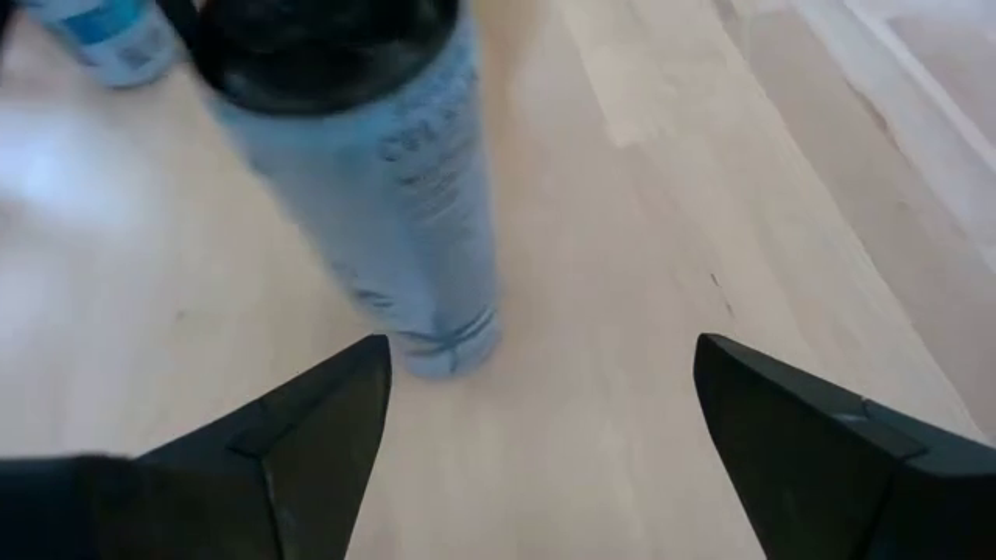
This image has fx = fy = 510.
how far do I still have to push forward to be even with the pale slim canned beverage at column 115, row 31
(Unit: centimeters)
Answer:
Roughly 22.1 centimeters.
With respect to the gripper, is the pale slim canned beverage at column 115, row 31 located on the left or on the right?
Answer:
Left.
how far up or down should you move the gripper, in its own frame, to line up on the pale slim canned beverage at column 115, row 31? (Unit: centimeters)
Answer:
8.7 centimeters up.
